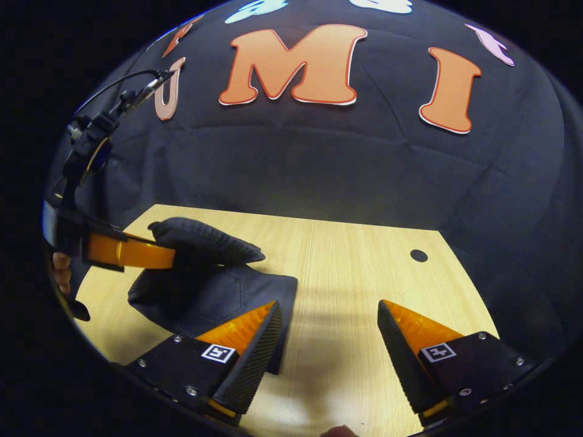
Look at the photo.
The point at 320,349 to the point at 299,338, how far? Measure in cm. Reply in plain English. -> It's about 4.4 cm.
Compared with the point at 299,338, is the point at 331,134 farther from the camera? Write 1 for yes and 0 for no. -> 1
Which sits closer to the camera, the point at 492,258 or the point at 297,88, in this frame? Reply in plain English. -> The point at 297,88, it seems.
